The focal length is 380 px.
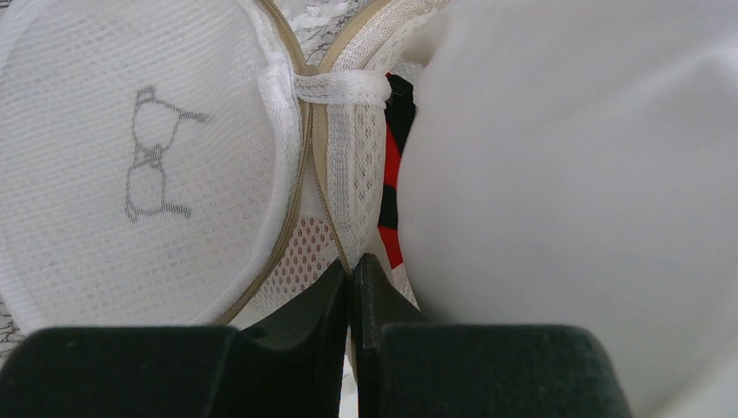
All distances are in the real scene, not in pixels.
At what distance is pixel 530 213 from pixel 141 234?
14.3cm

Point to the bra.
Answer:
[393,222]

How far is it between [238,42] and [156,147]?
0.173 feet

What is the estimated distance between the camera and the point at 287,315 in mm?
85

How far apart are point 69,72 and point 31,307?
0.095 metres

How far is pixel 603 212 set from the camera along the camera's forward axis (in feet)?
0.338

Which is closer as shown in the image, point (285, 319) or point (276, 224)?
point (285, 319)

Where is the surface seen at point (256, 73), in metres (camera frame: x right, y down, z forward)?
(-0.041, -0.049, 0.132)

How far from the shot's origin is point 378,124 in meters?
0.130

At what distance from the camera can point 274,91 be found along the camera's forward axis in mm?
127

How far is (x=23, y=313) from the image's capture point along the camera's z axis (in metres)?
0.149

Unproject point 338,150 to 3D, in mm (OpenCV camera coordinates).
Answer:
(-12, -21, 126)

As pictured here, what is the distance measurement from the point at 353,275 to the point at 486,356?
0.087 metres

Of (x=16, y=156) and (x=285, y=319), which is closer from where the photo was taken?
(x=285, y=319)

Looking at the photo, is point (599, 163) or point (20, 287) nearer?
point (599, 163)

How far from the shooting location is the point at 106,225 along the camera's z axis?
14.9cm

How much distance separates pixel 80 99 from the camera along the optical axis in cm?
15.1

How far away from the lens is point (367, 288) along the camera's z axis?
4.07 inches
